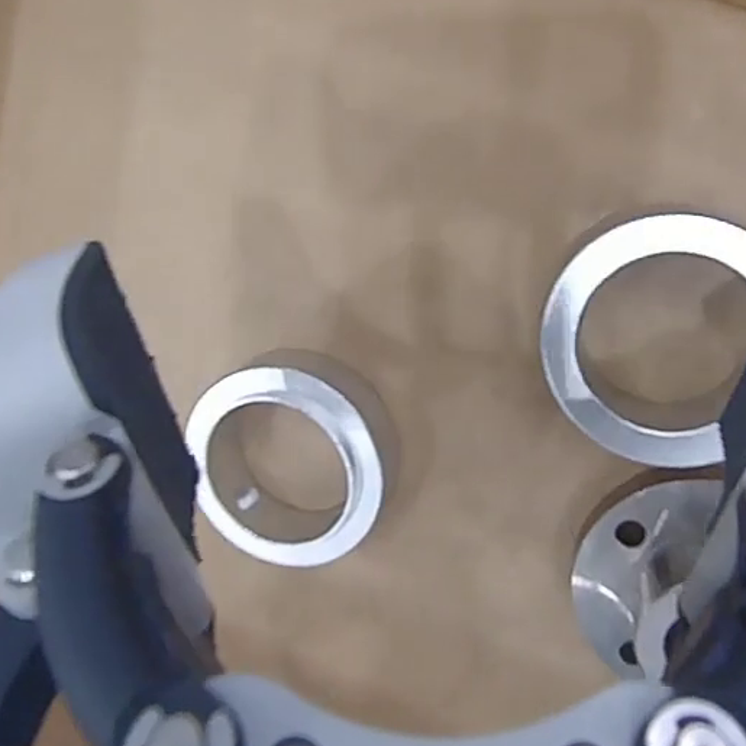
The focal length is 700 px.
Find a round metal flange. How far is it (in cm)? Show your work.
Position in the image: (258, 522)
Edges: (275, 360), (313, 566)
Size in pixels = sqrt((313 - 275)**2 + (566 - 360)**2) = 209 px
True size ~ 5.1 cm
Depth = focal length * true size / size in pixels = 700 * 5.1 / 209 = 17.1 cm
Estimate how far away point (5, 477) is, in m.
0.08
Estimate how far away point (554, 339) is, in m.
0.14
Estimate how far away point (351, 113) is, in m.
0.15
